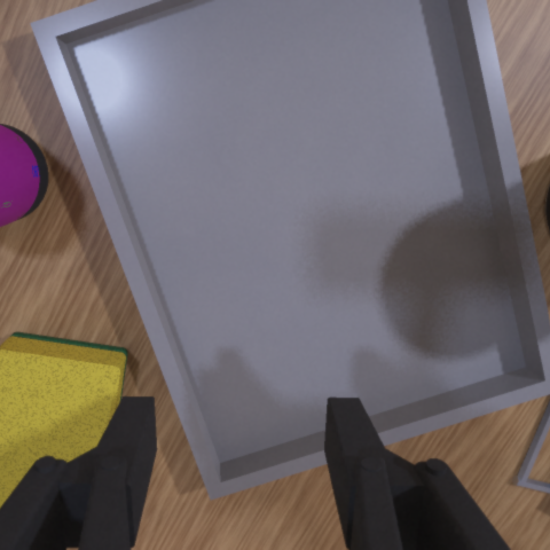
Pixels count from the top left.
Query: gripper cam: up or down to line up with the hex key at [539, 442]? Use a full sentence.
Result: Pointing the TCP at the hex key at [539, 442] means moving it in the image down.
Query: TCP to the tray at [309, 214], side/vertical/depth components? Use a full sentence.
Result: To touch the tray at [309, 214], the robot must shift its gripper 1.3 in to the right, 1.4 in up and 4.7 in forward.
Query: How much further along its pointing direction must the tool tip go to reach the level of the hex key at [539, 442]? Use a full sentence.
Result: Measured along the approach axis, the fingertips are short of the hex key at [539, 442] by 4.4 in.
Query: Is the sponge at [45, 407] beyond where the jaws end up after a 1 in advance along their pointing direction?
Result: yes
